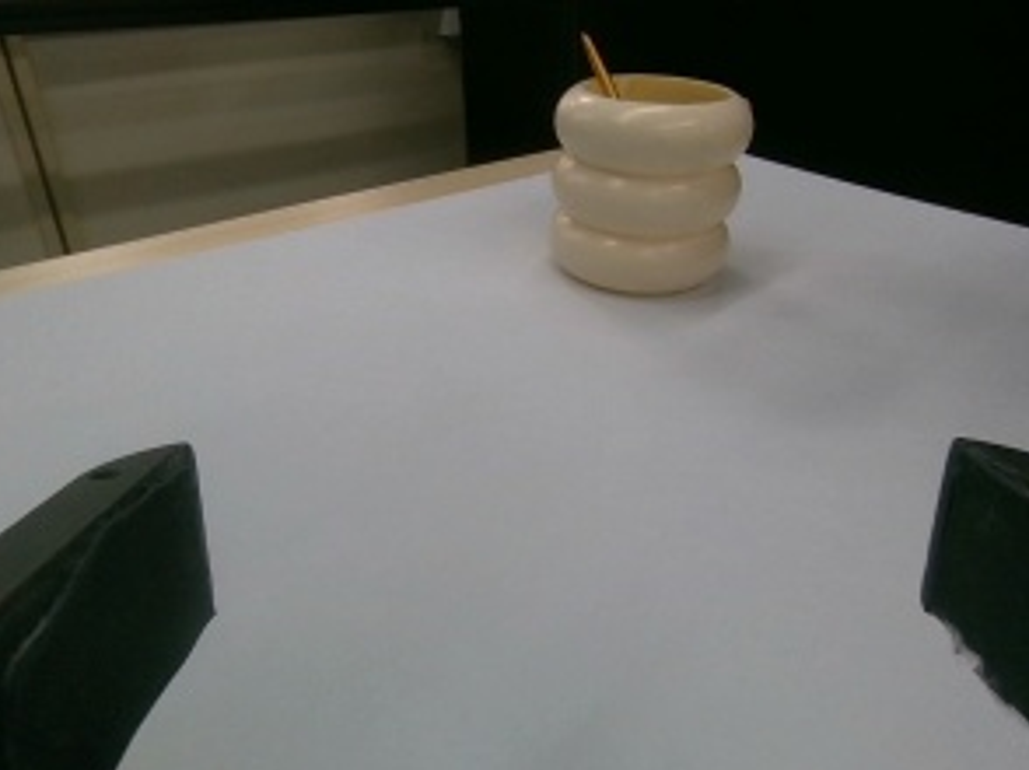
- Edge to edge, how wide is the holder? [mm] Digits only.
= 97
